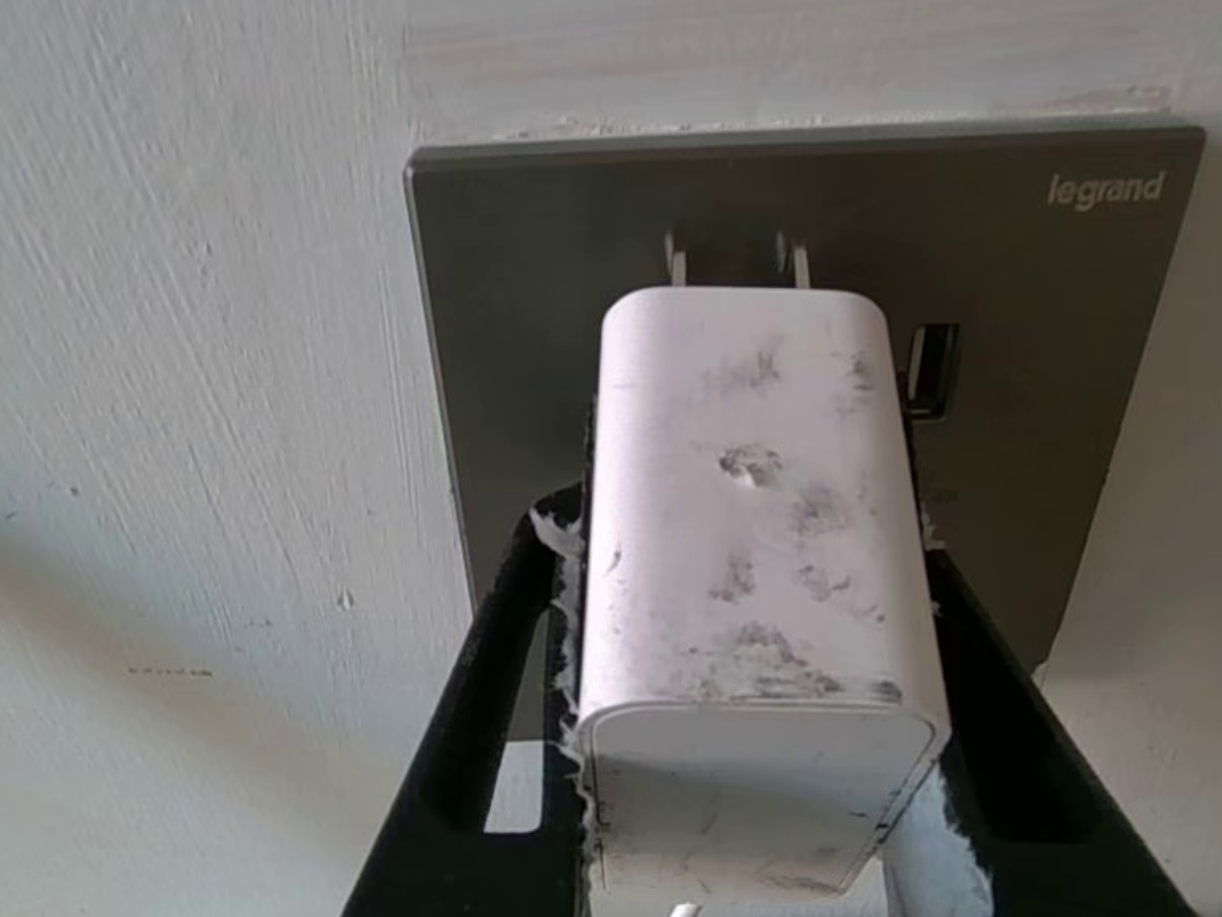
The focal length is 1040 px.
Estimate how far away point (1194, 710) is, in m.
0.18
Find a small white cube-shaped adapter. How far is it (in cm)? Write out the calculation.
Location: (761, 733)
Endpoints: (586, 591), (926, 591)
Apparent span = 926 - 586 = 340 px
Actual span ≈ 2.8 cm
Depth = focal length × actual span / apparent span = 1040 × 2.8 / 340 = 8.6 cm
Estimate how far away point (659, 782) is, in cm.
8.8
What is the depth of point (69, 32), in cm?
10.8
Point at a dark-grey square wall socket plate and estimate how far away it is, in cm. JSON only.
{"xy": [1001, 226], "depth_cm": 11.5}
